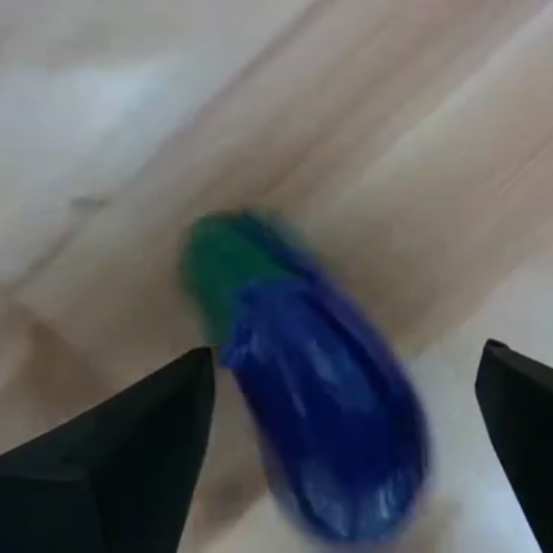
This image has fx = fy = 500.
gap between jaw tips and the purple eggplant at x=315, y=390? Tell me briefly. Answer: Measured at the fingertips, my distance to the purple eggplant at x=315, y=390 is 0.8 inches.
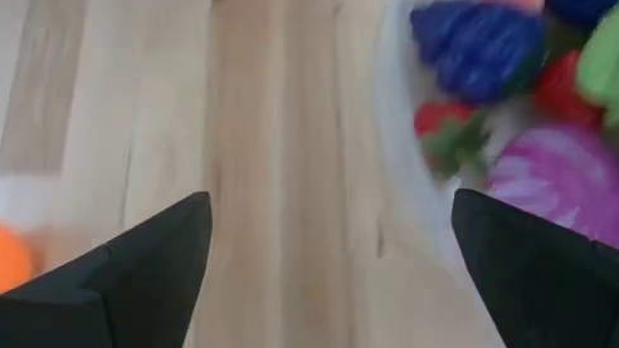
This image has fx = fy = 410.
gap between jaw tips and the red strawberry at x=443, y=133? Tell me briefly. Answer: Measured at the fingertips, my distance to the red strawberry at x=443, y=133 is 3.7 inches.
